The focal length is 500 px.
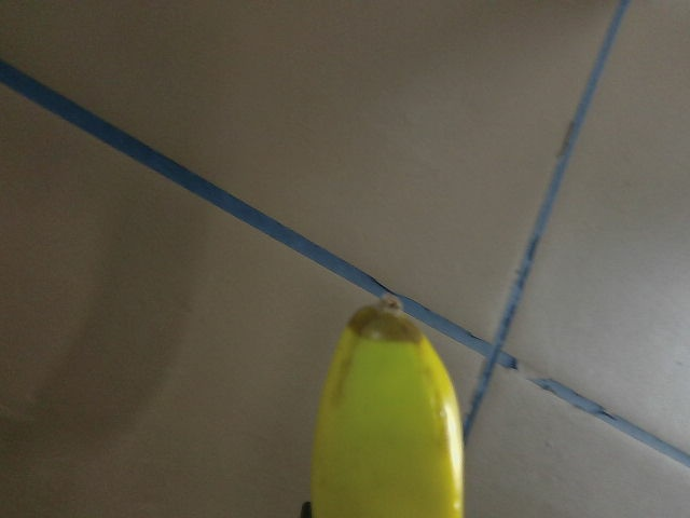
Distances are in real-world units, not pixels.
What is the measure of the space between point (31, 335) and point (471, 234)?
26.0cm

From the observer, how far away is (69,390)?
256 mm

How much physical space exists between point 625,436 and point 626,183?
18.6cm

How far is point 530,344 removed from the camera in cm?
34.2

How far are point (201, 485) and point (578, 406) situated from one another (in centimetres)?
25.5

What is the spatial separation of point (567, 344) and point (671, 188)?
15.6 cm

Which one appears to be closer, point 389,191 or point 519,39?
point 389,191

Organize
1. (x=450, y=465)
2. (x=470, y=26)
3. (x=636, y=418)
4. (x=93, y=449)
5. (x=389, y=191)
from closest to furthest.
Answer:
(x=450, y=465), (x=93, y=449), (x=389, y=191), (x=470, y=26), (x=636, y=418)

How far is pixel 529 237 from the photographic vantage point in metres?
0.35

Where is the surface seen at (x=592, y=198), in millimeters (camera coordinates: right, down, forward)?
(179, -46, 364)

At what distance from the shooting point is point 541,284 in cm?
34.7

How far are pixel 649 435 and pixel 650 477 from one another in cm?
3.1

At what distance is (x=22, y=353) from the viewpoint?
0.821 ft

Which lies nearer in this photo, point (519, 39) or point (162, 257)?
point (162, 257)

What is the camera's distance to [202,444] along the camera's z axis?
0.28m

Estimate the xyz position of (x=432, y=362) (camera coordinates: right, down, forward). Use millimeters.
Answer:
(30, 34, 171)

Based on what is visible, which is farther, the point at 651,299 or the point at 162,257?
the point at 651,299

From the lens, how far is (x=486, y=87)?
1.116 feet

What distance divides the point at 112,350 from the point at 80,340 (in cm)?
1.6

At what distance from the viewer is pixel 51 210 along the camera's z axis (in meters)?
0.26

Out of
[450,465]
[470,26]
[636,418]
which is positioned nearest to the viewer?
[450,465]

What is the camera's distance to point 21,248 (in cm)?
25.2

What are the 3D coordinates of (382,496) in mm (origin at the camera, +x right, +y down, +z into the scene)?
(11, 69, 147)
